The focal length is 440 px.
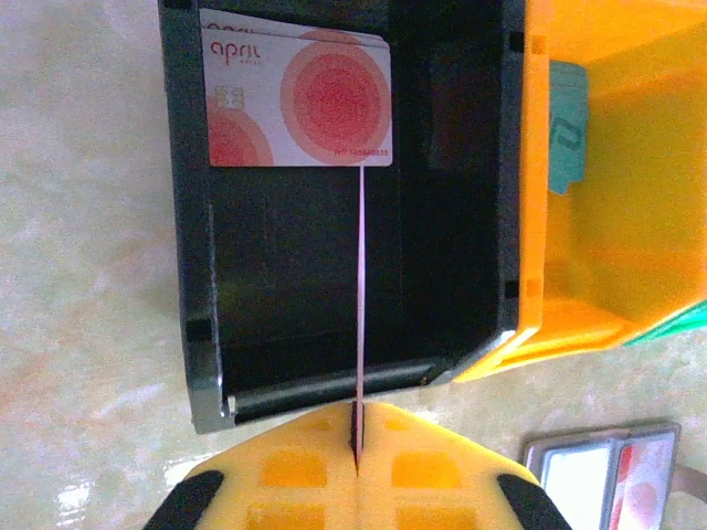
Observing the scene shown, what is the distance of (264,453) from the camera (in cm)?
6.9

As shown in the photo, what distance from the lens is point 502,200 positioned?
0.516 feet

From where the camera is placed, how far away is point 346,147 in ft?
0.653

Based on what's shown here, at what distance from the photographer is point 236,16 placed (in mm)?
174

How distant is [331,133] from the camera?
195 mm

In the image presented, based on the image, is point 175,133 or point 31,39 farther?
point 31,39

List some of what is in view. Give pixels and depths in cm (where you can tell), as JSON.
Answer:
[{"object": "black bin", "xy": [277, 287], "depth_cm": 20.5}, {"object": "white card", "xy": [296, 102], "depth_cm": 18.7}, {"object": "thin card", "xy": [361, 299]}]

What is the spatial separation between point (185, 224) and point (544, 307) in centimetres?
21.6

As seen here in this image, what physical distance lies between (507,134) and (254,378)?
0.134m

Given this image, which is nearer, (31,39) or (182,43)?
(182,43)

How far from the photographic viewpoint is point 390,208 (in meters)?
0.219

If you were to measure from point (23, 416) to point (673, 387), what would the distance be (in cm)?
42.1

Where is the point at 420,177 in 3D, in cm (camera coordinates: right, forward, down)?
(3.1, 20.4, -4.1)

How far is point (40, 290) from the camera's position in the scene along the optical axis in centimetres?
17.3

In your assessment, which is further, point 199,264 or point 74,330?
point 74,330

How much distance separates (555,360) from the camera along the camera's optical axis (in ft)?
0.937

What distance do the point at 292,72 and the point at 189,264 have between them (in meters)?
0.106

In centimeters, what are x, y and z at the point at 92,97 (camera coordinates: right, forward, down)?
(-10.5, 17.2, -6.7)
